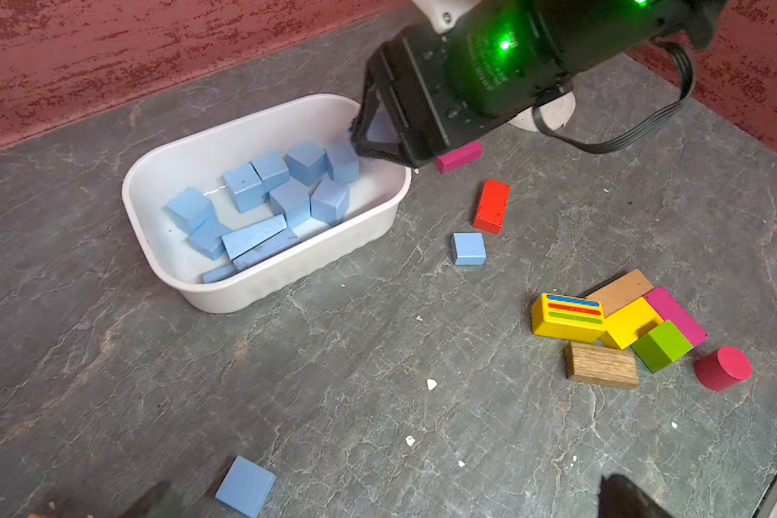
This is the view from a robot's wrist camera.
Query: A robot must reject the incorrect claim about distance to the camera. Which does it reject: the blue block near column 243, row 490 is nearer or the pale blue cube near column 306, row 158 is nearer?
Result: The pale blue cube is nearer
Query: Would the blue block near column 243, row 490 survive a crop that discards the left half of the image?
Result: No
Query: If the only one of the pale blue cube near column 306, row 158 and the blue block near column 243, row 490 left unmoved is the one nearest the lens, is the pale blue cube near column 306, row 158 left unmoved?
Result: No
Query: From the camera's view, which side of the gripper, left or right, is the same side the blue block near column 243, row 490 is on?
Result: Left
